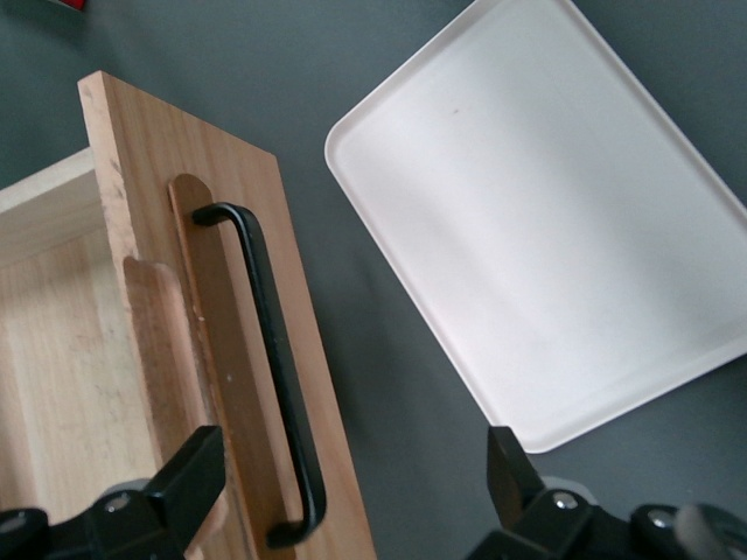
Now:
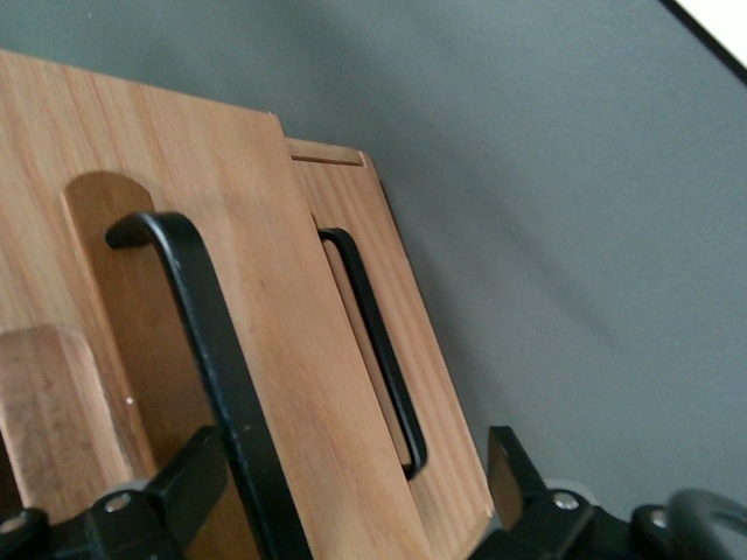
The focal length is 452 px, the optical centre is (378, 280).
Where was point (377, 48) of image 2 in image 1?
hidden
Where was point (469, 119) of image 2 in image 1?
hidden
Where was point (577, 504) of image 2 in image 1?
on the gripper
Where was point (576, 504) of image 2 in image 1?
on the gripper
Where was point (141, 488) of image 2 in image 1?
on the gripper
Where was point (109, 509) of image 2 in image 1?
on the gripper
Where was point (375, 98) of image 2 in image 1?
hidden
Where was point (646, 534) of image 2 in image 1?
on the gripper
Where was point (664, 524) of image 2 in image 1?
on the gripper
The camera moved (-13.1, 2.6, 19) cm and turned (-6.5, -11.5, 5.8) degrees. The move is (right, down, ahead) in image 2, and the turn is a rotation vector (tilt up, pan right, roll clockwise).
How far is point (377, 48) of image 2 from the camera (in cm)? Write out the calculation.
Match in image 1: hidden, so can't triangulate
Estimated depth ~ 38.1 cm
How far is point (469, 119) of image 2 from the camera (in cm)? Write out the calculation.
Match in image 1: hidden, so can't triangulate
Estimated depth ~ 35.0 cm
